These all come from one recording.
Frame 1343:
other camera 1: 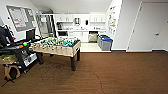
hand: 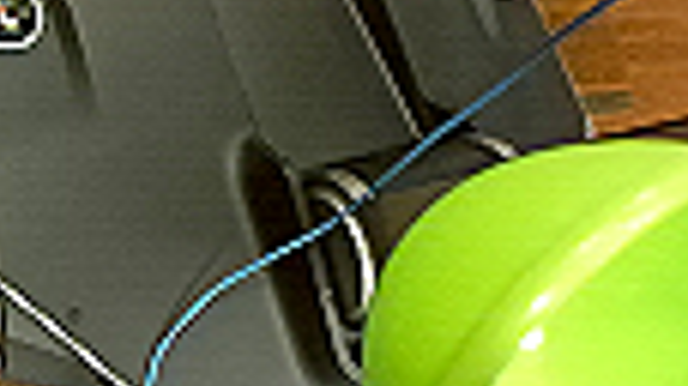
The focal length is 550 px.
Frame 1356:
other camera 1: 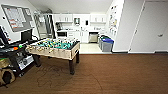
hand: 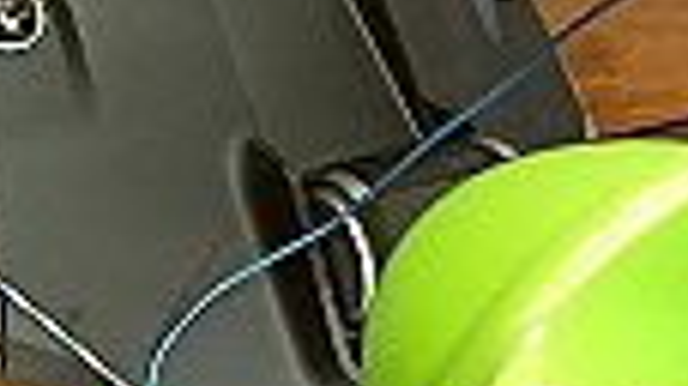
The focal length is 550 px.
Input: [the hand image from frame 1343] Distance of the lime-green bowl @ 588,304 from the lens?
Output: 6.2 inches.
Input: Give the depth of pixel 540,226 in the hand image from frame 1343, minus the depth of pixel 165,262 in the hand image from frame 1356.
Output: -11.4 inches.
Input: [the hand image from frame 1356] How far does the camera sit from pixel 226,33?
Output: 20.7 inches.
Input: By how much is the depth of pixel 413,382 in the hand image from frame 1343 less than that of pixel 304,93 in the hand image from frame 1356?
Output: 16.9 inches.
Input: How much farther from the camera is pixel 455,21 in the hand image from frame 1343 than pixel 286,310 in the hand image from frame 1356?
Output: 7.9 inches.
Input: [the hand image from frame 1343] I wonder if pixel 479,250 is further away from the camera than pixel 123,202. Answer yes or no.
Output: No.
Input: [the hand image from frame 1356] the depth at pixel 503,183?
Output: 5.2 inches.
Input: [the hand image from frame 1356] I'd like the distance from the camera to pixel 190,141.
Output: 17.3 inches.
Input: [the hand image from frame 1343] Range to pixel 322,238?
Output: 16.3 inches.
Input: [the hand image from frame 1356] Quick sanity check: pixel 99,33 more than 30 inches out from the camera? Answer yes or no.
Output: No.
